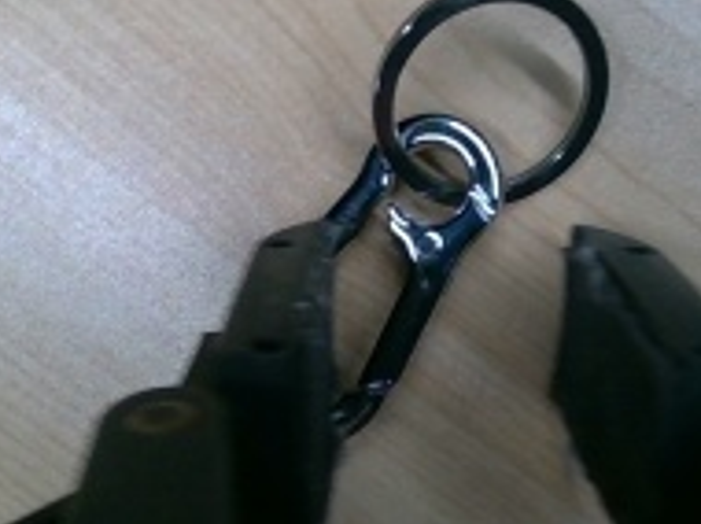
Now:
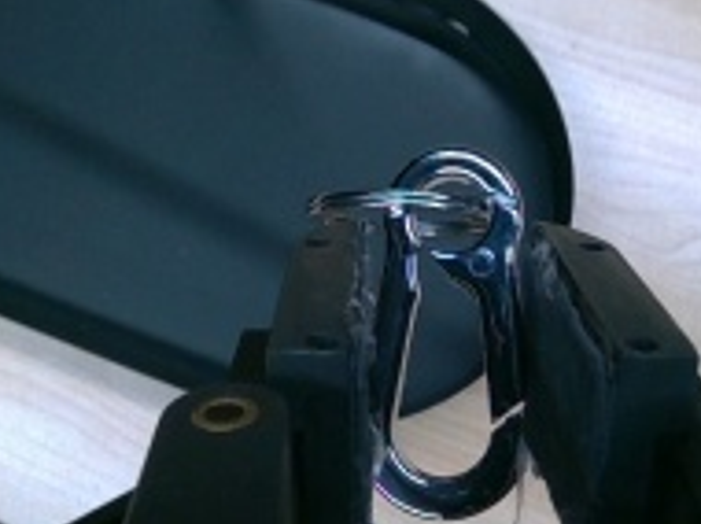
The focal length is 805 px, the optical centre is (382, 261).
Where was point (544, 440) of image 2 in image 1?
on the gripper
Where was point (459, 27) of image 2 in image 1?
out of view
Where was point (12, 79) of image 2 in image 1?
out of view
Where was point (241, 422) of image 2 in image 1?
on the gripper
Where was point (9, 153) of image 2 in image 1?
out of view
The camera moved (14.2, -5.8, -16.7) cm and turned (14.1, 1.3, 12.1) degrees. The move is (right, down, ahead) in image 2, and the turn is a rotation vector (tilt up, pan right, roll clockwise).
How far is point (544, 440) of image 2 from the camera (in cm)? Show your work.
In image 1: it moves with the camera, so can't triangulate
Estimated depth ~ 9.3 cm
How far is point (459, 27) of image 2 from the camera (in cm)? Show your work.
In image 1: out of view, so can't triangulate
Estimated depth ~ 28.0 cm
